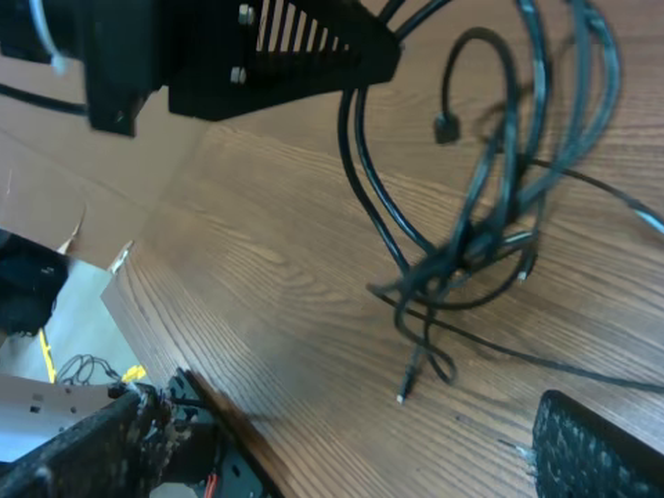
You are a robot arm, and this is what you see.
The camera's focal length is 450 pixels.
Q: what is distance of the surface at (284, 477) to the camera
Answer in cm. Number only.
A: 47
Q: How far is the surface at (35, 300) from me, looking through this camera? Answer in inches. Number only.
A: 129
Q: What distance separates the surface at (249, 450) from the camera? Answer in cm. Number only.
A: 51
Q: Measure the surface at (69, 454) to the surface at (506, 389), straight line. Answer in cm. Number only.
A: 36
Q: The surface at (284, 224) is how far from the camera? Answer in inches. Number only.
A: 26
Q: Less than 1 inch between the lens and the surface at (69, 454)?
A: nope
